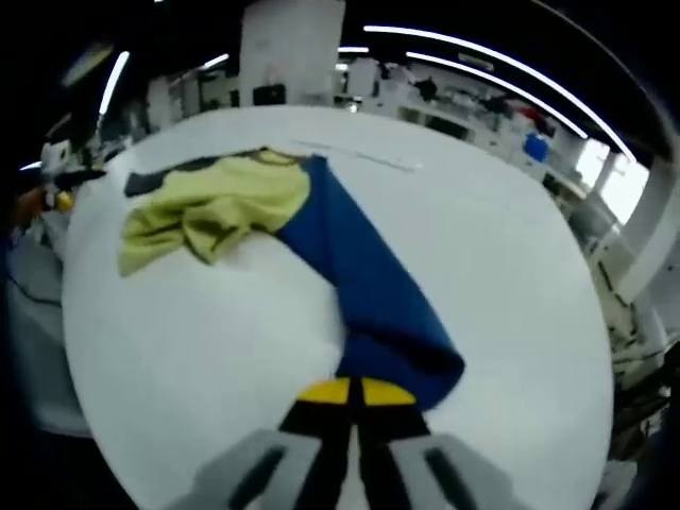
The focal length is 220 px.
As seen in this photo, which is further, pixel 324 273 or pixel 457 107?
pixel 457 107

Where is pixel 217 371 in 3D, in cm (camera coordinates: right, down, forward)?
(-9.2, 6.5, 12.4)

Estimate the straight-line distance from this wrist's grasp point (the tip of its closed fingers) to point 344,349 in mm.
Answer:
22

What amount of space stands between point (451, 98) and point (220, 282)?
613.7cm

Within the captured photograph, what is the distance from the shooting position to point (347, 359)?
0.127 metres

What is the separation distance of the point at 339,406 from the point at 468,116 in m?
3.856

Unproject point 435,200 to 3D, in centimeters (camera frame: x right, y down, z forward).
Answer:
(12.6, -11.4, 30.3)

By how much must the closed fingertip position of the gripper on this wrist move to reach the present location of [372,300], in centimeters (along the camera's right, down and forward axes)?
(0.4, -3.9, 3.0)

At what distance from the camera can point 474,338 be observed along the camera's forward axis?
16.0 cm

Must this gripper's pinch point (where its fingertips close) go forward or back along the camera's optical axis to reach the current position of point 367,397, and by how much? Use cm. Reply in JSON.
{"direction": "back", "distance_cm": 3.7}

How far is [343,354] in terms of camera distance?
0.137m

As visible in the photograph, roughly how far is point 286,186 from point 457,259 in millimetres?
230

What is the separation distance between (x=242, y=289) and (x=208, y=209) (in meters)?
0.090

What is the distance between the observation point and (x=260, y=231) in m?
0.218

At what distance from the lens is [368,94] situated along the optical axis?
1778mm

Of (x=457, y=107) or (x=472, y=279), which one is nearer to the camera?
(x=472, y=279)

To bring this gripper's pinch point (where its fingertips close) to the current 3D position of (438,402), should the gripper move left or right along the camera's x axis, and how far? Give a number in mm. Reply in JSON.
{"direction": "right", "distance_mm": 44}

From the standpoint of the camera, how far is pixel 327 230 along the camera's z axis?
218mm

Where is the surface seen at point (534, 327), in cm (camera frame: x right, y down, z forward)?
(19.2, 5.3, 17.0)

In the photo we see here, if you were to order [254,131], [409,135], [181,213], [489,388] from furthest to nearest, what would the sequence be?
[409,135] → [254,131] → [181,213] → [489,388]

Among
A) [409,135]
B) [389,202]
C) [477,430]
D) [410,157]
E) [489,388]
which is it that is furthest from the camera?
[409,135]

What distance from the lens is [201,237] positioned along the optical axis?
0.186 metres

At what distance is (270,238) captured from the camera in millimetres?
212

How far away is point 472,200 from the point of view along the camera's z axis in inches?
12.95

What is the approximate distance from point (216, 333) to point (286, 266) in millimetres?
84

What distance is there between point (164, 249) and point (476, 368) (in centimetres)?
32.7
